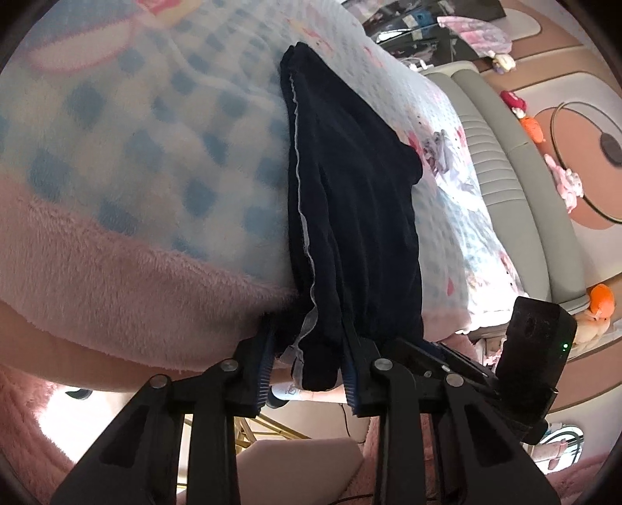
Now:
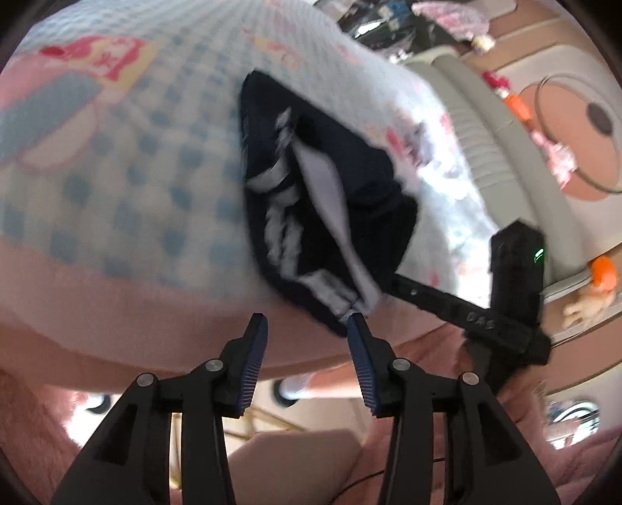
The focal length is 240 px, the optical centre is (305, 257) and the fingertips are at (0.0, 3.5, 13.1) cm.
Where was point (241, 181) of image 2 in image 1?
[287, 146]
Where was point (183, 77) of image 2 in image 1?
[225, 31]
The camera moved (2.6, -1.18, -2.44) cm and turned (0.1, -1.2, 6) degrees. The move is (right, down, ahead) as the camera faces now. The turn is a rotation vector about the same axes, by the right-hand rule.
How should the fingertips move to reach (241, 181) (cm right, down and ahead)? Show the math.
Match in image 1: (287, 146)
Lens distortion: small
With the camera's turn undone = (287, 146) rotated by (-0.1, 1.2, -6) degrees = (281, 149)
Parallax in x = 281 - 241 = 40 px
Pixels from centre = 281 - 305 = -24 px
Depth = (focal length · move right - pixels from centre · move ahead) / parallax = (240 · 2.6 - (-24) · (-2.44)) / 40 = (624 - 58.56) / 40 = 565.44 / 40 = 14.1 cm
Right of the camera ≈ -4.0 cm
Down from the camera ≈ -4.7 cm
Offset = (right, down, depth) - fingertips = (-4.0, -4.7, 14.1) - (0.0, 3.5, 13.1) = (-4.0, -8.2, 1.0) cm
Between the fingers? no
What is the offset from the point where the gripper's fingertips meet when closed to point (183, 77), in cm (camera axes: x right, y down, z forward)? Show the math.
Match in image 1: (225, 31)
Lens distortion: too large to triangulate
Depth by eye ≈ 13.8 cm
Right of the camera ≈ -10.2 cm
Down from the camera ≈ -15.1 cm
Offset = (right, down, depth) - fingertips = (-10.2, -15.1, 13.8) - (0.0, 3.5, 13.1) = (-10.2, -18.6, 0.7) cm
Between the fingers? no
